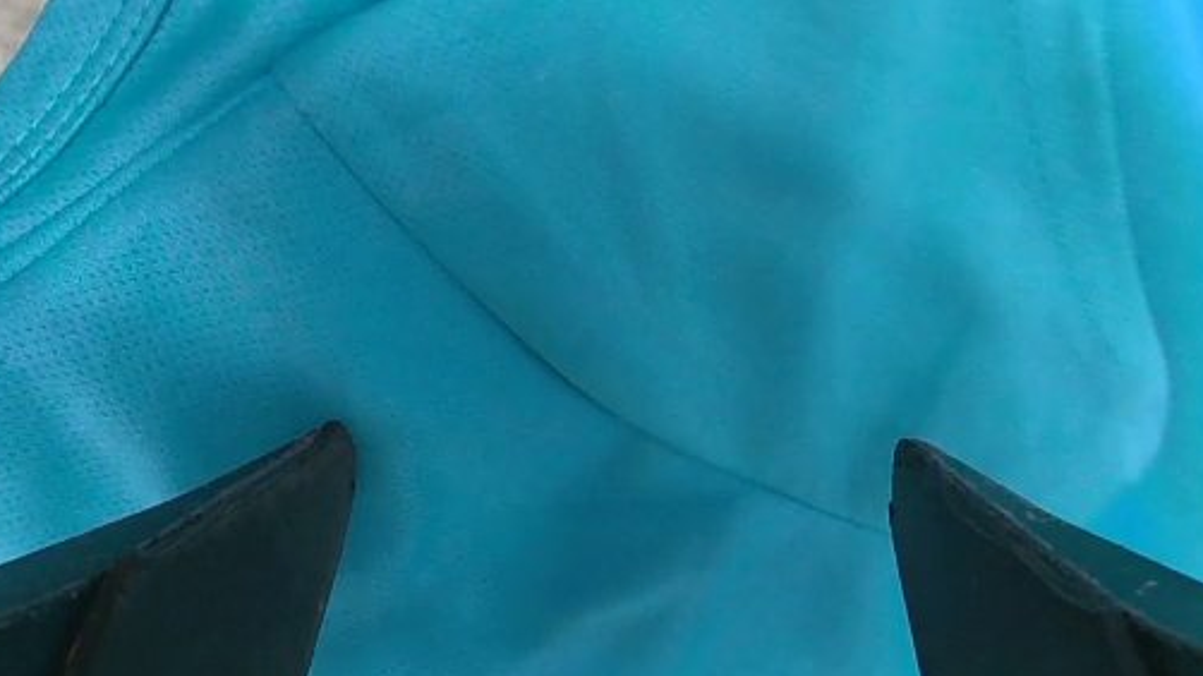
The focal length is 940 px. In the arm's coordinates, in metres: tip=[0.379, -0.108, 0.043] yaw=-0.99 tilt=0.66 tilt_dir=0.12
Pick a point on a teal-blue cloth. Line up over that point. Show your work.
Teal-blue cloth: at (650, 142)
Spot straight below the gripper: (576, 401)
Offset right in the picture ≈ 0.013 m
Offset up in the picture ≈ 0.047 m
Picture right, in the arm's axes = (cos(yaw), sin(yaw)) = (cos(-0.99), sin(-0.99)) = (0.549, -0.836)
Picture up, in the arm's axes = (-sin(yaw), cos(yaw)) = (0.836, 0.549)
Move = offset right × picture right + offset up × picture up = 0.013 × (0.549, -0.836) + 0.047 × (0.836, 0.549) = (0.046, 0.015) m
New position = tip + move = (0.379, -0.108) + (0.046, 0.015) = (0.425, -0.093) m
Distance to move = √(0.046² + 0.015²) = 0.048 m
Lined up to begin with (within 0.02 m)? 0.048 ≥ 0.02, so no
